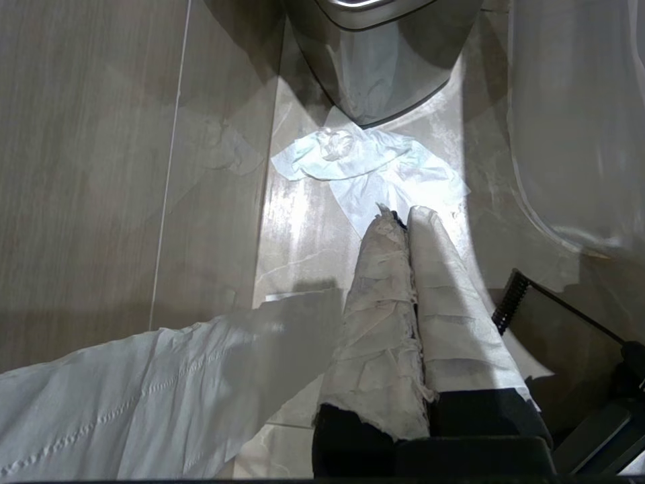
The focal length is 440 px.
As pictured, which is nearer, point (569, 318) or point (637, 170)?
point (637, 170)

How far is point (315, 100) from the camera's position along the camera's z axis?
62.9 cm

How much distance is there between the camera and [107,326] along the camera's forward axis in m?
0.29

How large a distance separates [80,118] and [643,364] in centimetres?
53.8

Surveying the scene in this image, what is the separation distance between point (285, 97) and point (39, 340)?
0.47 meters

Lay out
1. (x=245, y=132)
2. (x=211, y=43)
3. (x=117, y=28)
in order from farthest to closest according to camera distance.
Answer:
(x=245, y=132) > (x=211, y=43) > (x=117, y=28)

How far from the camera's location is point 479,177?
1.982 feet

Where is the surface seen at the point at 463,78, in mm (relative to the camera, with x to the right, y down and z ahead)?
(205, -236, 615)

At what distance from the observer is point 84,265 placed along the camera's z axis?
0.879ft

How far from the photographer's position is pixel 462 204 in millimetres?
605

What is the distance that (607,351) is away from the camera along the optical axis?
566 millimetres

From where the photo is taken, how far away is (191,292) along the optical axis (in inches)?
16.62

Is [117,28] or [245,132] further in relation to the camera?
[245,132]

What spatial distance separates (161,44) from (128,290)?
0.565ft

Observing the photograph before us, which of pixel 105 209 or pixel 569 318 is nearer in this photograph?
pixel 105 209

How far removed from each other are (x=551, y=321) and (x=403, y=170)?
29.8 centimetres

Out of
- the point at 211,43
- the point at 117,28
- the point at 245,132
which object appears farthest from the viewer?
the point at 245,132

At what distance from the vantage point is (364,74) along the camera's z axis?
464mm

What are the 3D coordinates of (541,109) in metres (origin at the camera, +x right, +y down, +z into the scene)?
(0.270, -0.164, 0.514)

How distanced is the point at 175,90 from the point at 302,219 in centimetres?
30.0

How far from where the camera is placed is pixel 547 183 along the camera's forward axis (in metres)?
0.54

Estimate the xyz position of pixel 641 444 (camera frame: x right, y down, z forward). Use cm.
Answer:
(26.5, 16.9, 33.3)

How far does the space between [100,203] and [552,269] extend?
0.56 m
